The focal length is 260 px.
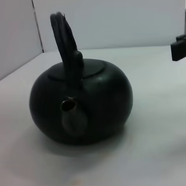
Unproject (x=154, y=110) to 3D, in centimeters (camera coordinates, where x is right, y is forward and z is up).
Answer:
(9.1, 38.8, -2.6)

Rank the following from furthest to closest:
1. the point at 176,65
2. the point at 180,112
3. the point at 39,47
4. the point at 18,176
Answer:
the point at 39,47 → the point at 176,65 → the point at 180,112 → the point at 18,176

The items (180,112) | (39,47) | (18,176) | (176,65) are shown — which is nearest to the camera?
(18,176)

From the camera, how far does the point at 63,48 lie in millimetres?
306

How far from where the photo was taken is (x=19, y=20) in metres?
0.666

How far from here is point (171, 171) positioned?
0.266 metres

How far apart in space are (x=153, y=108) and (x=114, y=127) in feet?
0.335

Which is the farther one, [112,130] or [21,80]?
[21,80]

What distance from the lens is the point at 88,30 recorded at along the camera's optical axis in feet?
2.373

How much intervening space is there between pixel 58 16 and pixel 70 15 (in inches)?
17.10

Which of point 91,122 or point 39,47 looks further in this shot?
point 39,47

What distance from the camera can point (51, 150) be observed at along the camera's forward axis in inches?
12.86

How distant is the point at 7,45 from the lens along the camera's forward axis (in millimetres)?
620

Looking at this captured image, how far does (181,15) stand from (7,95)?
45.0 cm

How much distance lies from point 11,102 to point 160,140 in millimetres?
280

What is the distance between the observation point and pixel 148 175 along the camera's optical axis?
0.872 feet

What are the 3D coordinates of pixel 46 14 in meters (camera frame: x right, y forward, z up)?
(-0.126, 0.733, 0.214)

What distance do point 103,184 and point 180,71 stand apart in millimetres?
331

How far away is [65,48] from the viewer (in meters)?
0.306

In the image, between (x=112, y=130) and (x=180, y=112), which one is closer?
(x=112, y=130)

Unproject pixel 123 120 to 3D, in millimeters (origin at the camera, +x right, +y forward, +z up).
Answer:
(39, 328, -35)

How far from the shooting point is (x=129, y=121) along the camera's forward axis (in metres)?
0.368

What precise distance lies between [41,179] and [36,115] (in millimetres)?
74
